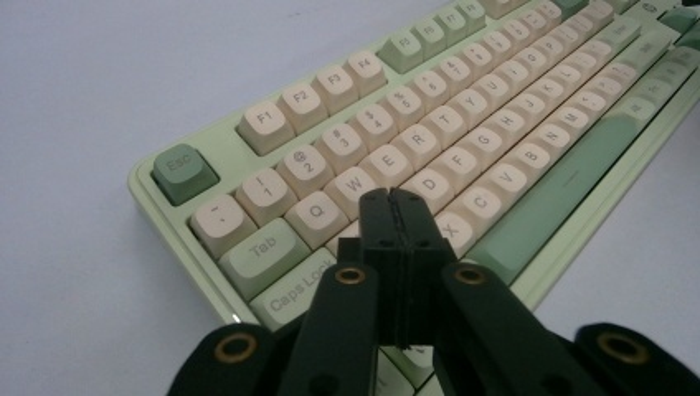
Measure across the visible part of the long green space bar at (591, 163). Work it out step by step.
Physical size ≈ 1.8 cm
Edges: (573, 146), (603, 175)
Apparent size = √((603 - 573)² + (175 - 146)²) = 42 px
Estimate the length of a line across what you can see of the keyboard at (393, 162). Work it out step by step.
Physical size ≈ 25.0 cm
Edges: (129, 185), (665, 140)
Apparent size = √((665 - 129)² + (185 - 140)²) = 538 px
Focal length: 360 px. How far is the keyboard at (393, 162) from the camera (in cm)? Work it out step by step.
Depth = focal length · physical size / apparent size = 360 · 25.0 / 538 = 16.7 cm
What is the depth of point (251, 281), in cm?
11.7
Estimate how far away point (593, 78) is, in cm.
19.8
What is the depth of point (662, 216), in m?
0.18
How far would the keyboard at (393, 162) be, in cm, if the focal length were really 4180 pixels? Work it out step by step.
Depth = focal length · physical size / apparent size = 4180 · 25.0 / 538 = 194.2 cm
